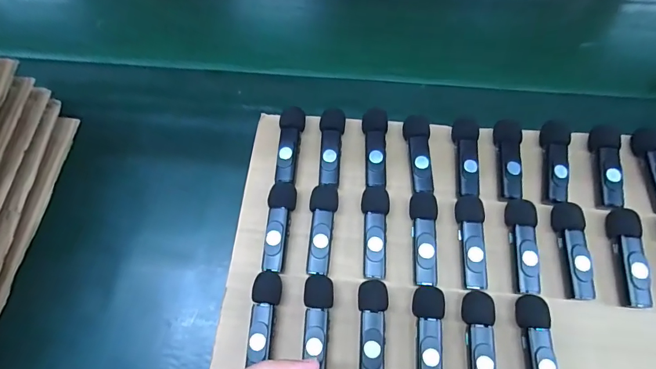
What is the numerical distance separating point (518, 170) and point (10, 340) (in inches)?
15.58

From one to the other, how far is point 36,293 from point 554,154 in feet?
1.343

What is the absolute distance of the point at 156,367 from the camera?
29.0cm

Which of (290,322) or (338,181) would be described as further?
(338,181)

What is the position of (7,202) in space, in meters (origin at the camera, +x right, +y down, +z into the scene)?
(-0.242, 0.013, 0.298)

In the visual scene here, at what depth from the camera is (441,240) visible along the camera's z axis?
283 millimetres

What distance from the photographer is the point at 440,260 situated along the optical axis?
27.9cm

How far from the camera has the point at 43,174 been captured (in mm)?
327

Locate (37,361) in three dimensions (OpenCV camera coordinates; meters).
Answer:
(-0.213, 0.130, 0.290)

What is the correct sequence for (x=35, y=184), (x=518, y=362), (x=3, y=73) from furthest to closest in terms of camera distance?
(x=35, y=184) > (x=3, y=73) > (x=518, y=362)

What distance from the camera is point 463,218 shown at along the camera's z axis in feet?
0.904

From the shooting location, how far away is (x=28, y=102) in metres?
0.310

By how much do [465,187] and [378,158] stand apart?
6.5 cm

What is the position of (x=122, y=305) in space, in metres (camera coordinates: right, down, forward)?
(-0.160, 0.094, 0.307)

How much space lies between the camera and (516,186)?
0.285 m

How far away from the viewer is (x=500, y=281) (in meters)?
0.272

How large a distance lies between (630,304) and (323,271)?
19.7cm

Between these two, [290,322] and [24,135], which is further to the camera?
[24,135]

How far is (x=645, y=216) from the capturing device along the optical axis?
28.0 cm

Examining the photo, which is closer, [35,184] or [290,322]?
[290,322]

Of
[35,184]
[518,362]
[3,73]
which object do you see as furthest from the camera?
[35,184]

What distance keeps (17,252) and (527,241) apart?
0.379m

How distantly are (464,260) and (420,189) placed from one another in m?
0.057
